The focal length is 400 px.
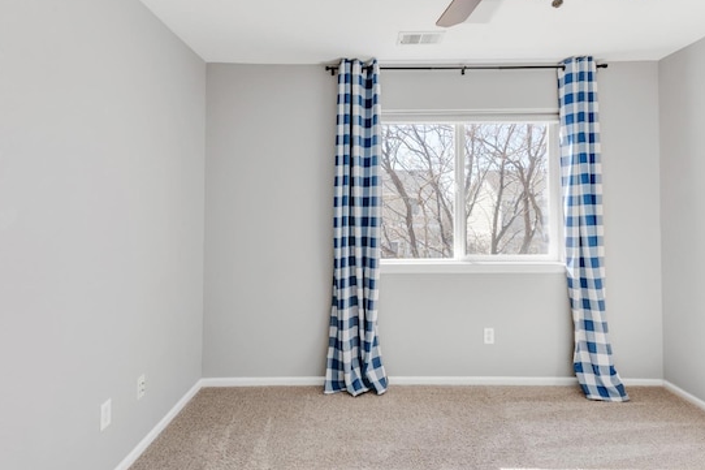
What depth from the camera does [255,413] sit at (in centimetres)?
248

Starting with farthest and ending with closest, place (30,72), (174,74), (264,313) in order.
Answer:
(264,313) → (174,74) → (30,72)

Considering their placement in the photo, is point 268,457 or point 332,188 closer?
point 268,457

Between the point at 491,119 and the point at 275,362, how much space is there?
2426mm

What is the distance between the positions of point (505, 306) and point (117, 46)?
289cm

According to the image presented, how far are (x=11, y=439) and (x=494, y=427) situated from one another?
2.29m

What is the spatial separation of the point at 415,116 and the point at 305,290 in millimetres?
1551

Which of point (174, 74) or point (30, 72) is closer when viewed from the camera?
point (30, 72)

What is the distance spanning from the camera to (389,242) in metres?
3.08

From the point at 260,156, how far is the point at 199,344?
145 centimetres

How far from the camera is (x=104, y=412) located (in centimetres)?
174

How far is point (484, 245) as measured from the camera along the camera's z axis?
3.12 m

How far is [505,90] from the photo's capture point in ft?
9.83

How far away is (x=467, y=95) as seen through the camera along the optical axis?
2.99 meters

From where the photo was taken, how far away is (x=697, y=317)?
8.90 feet

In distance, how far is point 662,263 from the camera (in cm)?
299

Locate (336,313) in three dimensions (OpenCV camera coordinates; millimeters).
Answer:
(-122, 564, 2868)

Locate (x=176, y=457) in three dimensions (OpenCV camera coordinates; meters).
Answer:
(-0.90, 1.14, 1.99)

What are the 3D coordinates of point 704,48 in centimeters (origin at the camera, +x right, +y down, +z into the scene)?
(224, -118, 264)

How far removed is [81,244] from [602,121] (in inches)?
133

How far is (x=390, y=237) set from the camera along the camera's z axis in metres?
3.08

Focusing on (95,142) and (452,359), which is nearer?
(95,142)

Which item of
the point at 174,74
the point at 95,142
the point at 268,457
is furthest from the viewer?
the point at 174,74
